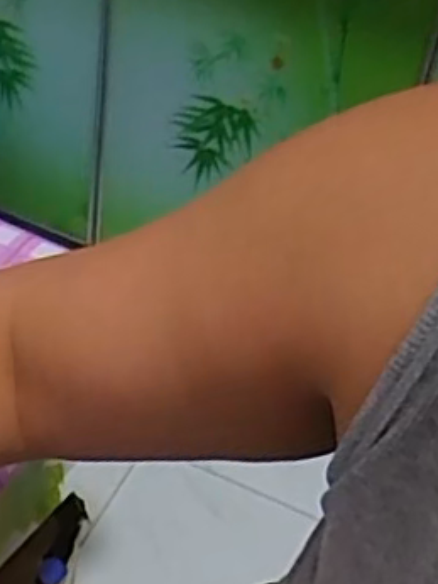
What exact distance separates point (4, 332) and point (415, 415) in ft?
0.685

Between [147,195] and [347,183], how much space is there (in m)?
1.034

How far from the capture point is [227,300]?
315mm

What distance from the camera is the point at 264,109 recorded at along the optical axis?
1.186 meters

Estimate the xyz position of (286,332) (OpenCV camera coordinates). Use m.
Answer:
(0.021, 0.013, 0.304)

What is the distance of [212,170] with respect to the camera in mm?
1266

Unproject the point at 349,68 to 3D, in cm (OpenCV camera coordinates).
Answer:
(15.1, -26.2, 112.4)

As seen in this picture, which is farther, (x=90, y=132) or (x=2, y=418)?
(x=90, y=132)

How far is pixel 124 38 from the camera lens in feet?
4.075

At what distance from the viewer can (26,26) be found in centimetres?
128.0

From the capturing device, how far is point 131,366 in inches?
14.54

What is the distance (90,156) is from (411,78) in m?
0.483

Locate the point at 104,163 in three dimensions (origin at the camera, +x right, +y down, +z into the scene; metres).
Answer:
(-0.169, -0.188, 1.370)

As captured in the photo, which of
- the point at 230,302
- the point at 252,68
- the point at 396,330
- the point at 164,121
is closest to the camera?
the point at 396,330

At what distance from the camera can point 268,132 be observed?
1205 millimetres

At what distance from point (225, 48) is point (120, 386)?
2.762 ft

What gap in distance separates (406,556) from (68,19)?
1.092 m

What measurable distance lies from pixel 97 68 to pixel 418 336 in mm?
1078

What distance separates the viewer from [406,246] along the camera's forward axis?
0.907 ft

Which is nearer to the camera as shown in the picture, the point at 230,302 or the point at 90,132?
the point at 230,302

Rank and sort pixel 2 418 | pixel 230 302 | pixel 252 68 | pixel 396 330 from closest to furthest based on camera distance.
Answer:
pixel 396 330
pixel 230 302
pixel 2 418
pixel 252 68

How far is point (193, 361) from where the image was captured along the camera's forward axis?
337mm
